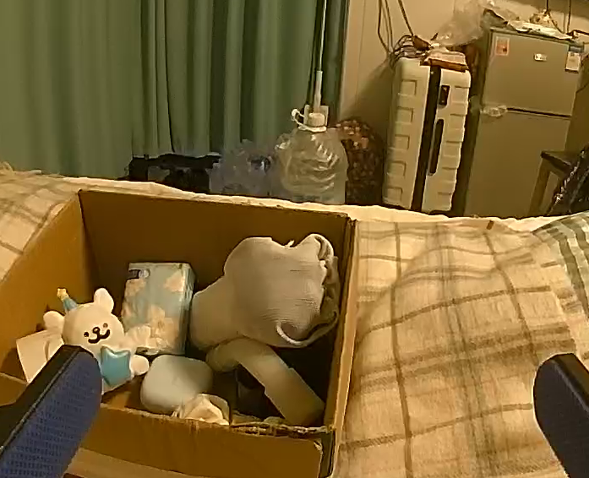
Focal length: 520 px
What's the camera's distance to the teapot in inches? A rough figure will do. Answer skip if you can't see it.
skip
How far into the scene is the tissue pack, counting from the camera in inches? A rough figure will do. Answer skip if you can't see it.
15 inches
Between the point at (143, 30) and the point at (203, 214), what's the distance in inches? A rough figure will do.
81 inches
Where in the image can you see the white plush bear? Answer skip if you can't see it.
(94, 324)
